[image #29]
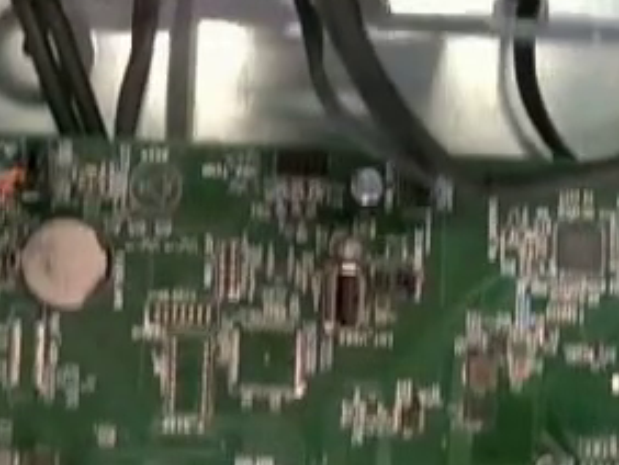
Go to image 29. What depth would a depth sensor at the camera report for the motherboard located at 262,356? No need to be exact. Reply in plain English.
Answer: Relative to the camera, the motherboard located at 262,356 sits at a depth of 207 mm.
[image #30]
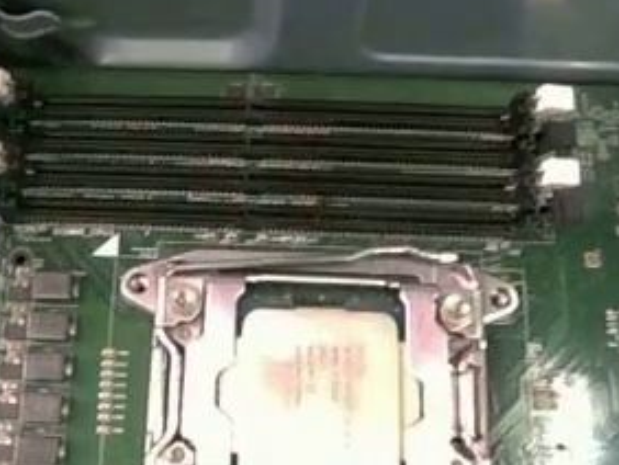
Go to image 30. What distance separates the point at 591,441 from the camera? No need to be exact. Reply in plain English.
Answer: From the lens, the point at 591,441 is about 224 mm away.
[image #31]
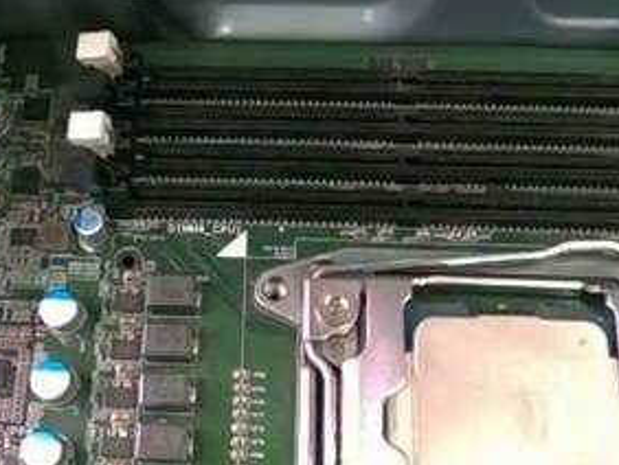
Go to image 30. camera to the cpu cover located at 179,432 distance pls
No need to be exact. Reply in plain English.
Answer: The cpu cover located at 179,432 sits 212 mm from the camera.
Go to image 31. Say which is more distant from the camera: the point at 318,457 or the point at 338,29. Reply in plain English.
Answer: Of the point at 318,457 and the point at 338,29, the more remote from the camera is the point at 338,29.
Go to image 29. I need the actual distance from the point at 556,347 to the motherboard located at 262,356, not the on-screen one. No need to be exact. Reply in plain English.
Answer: Measured point to point, the point at 556,347 and the motherboard located at 262,356 are 70 mm apart.
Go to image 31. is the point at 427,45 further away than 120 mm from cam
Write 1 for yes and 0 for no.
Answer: 1
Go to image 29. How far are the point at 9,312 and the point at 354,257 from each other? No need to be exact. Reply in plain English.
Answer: The direct distance between the point at 9,312 and the point at 354,257 works out to 83 mm.
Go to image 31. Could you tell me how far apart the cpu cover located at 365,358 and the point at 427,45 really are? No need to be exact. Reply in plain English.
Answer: From the cpu cover located at 365,358 to the point at 427,45 it is 80 mm.
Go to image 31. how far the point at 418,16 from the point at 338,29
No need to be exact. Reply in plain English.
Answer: The vector from the point at 418,16 to the point at 338,29 has a length of 19 mm.
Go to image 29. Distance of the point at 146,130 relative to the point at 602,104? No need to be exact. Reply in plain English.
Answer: The actual distance between the point at 602,104 and the point at 146,130 is close to 118 mm.
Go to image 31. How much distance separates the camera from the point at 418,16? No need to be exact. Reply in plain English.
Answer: The point at 418,16 lies at roughly 206 mm from the camera.
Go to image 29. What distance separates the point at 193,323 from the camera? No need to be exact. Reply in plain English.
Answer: The point at 193,323 appears at a camera distance of 206 mm.
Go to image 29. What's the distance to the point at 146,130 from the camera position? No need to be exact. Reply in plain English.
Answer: The z-distance from the camera to the point at 146,130 is 221 mm.
